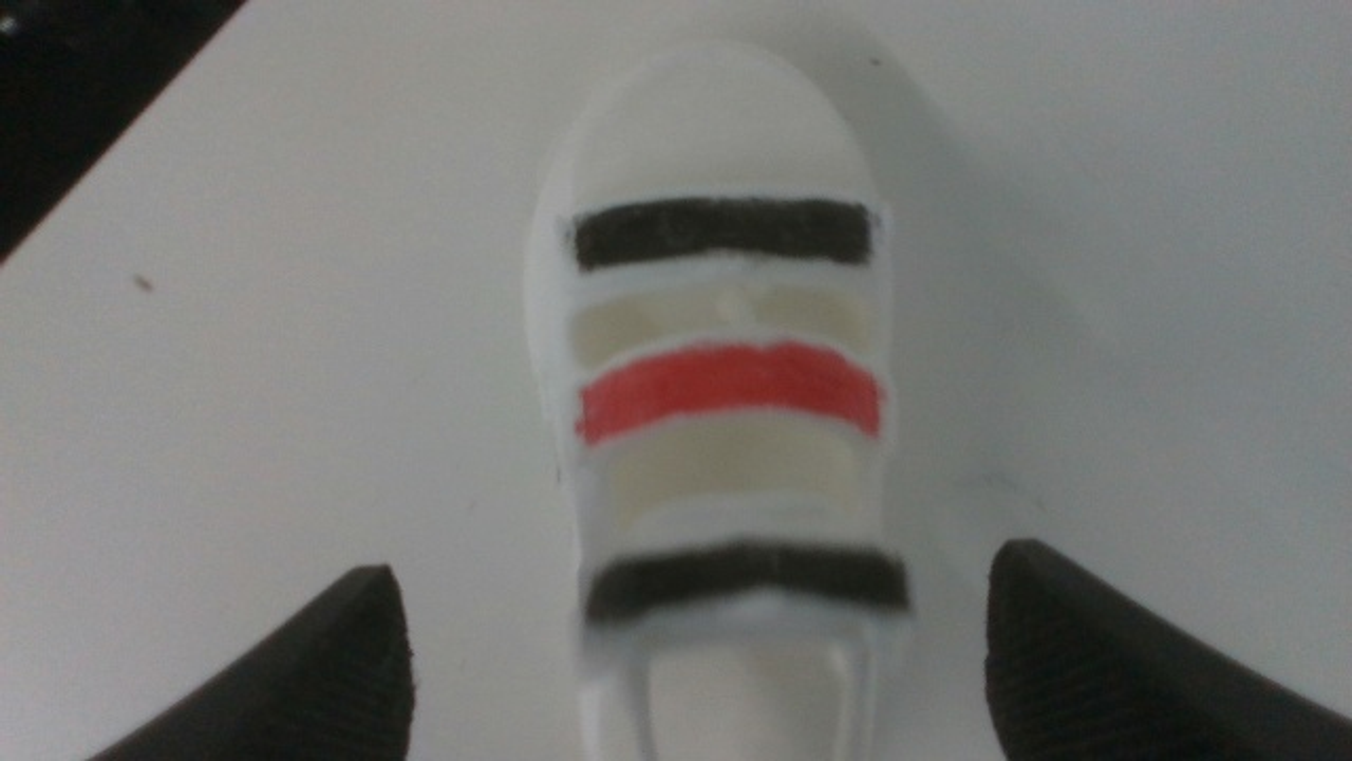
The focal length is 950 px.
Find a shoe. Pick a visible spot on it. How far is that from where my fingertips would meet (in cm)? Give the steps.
Where the fingertips would meet: pixel (716, 615), depth ≈ 11.9 cm
Shoe: pixel (725, 402), depth ≈ 12.7 cm
Ahead = object depth - fingertip depth = 12.7 - 11.9 = 0.8 cm
Right of the fingertips ≈ 0.1 cm
Down from the fingertips ≈ -2.6 cm
Straight-line distance = √(ahead² + right² + down²) = √(0.8² + 0.1² + (-2.6)²) = 2.7 cm
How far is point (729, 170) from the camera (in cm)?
13.8
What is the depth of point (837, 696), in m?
0.157
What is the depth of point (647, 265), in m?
0.134
